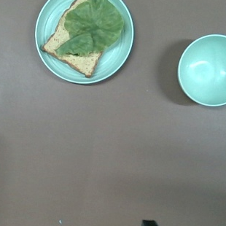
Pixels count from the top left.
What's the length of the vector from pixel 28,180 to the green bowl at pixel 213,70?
448 mm
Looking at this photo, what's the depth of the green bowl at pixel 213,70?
604 mm
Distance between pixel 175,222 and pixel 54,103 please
364 mm
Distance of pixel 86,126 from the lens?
599 mm
